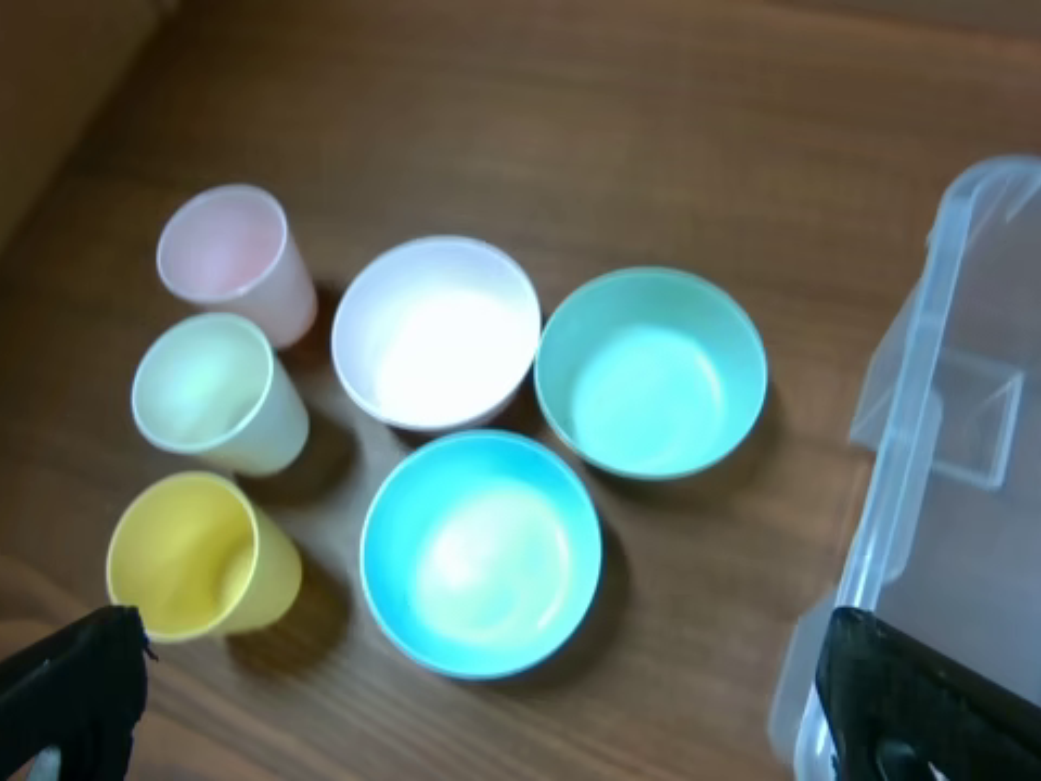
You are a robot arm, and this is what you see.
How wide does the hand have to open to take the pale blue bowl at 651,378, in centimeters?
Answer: 12 centimeters.
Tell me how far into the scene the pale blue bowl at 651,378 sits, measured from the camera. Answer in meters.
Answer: 0.42 meters.
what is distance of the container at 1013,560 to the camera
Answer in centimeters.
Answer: 35 centimeters.
